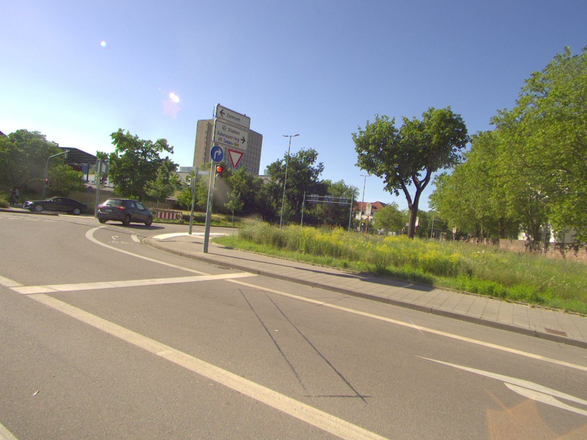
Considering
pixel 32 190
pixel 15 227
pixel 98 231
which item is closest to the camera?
pixel 15 227

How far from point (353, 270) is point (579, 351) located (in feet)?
22.3

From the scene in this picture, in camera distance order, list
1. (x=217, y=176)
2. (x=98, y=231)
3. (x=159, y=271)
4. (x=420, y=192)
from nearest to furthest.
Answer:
(x=159, y=271) → (x=98, y=231) → (x=420, y=192) → (x=217, y=176)

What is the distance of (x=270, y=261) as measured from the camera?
13005 mm

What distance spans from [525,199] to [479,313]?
40315 mm

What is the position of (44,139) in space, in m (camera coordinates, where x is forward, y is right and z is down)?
(44.40, -30.16, -9.38)

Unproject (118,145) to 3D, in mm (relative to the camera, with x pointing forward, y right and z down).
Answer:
(53182, -25480, -10432)

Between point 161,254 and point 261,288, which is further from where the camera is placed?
point 161,254

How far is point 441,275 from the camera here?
12.4 m

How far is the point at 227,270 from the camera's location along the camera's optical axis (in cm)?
1094

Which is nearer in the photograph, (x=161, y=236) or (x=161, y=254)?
(x=161, y=254)

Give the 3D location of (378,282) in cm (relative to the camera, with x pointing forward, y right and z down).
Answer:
(1093, 259, 183)

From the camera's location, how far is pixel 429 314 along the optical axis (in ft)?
26.6

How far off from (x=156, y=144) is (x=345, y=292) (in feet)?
180

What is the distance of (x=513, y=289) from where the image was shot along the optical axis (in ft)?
34.9

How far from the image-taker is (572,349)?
655 centimetres

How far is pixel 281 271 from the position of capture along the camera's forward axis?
11161 mm

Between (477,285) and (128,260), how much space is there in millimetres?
10252

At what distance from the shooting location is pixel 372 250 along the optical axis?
14116 millimetres

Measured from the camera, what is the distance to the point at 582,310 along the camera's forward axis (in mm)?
9241

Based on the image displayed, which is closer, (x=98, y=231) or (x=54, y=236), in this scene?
(x=54, y=236)

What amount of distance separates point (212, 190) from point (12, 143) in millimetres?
32769

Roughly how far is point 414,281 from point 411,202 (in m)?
17.6
